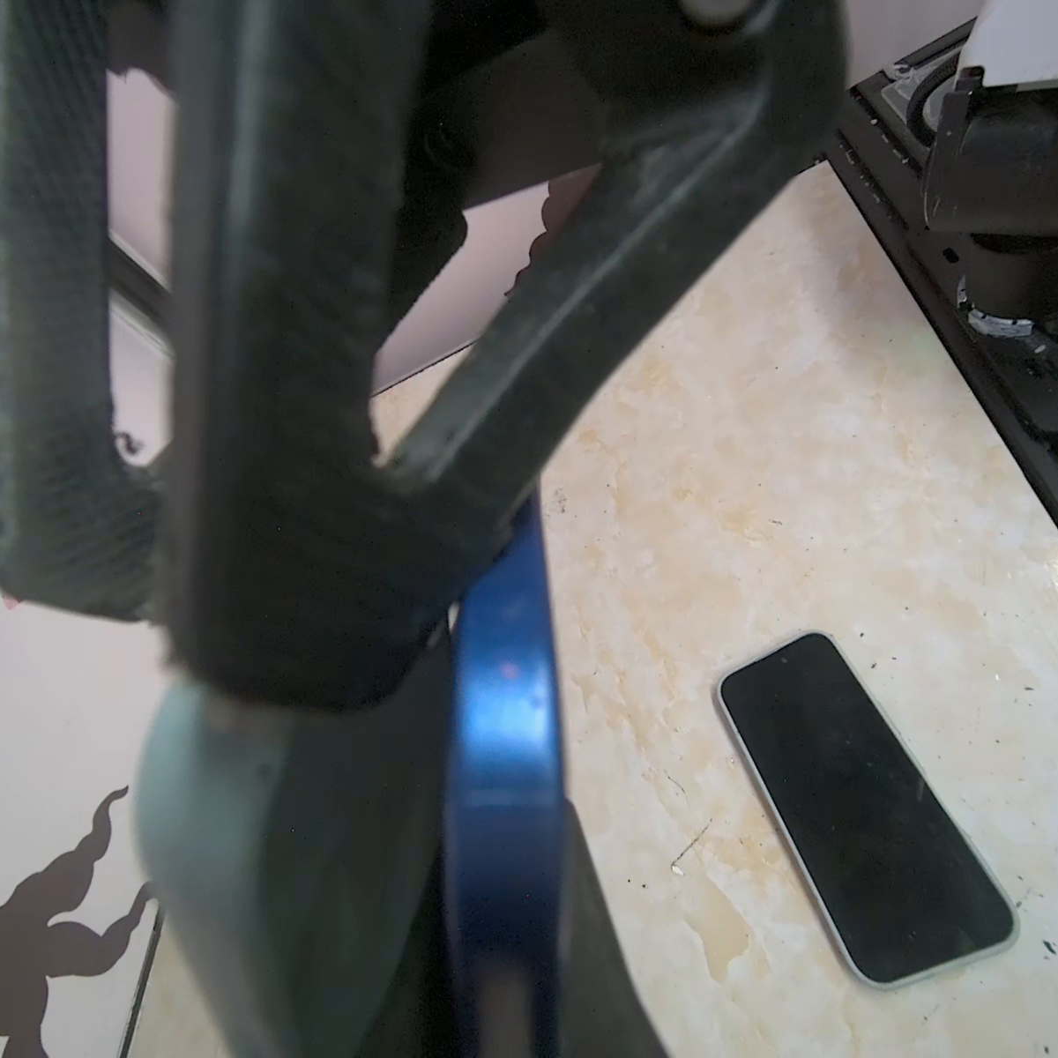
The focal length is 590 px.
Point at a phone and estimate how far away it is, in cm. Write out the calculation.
Position in the image: (912, 901)
Edge pixels: (793, 851), (925, 779)
Span in the image = √((925 - 793)² + (851 - 779)²) = 150 px
Physical span ≈ 7.2 cm
Distance = focal length · physical span / span in the image = 590 · 7.2 / 150 = 28.3 cm
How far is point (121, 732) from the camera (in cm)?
59.2
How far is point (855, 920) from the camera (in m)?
0.278
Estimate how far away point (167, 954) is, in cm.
50.3
